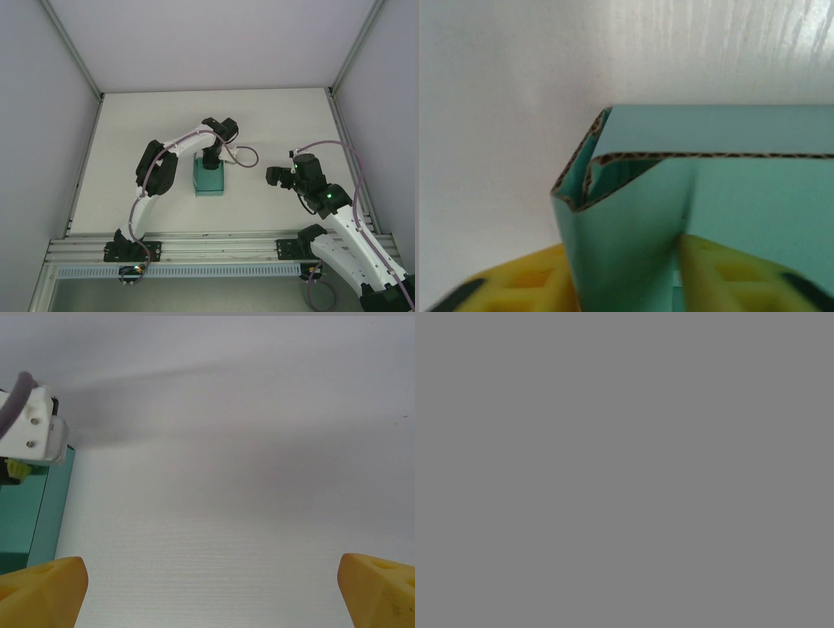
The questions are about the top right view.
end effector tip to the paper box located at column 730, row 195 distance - 43mm
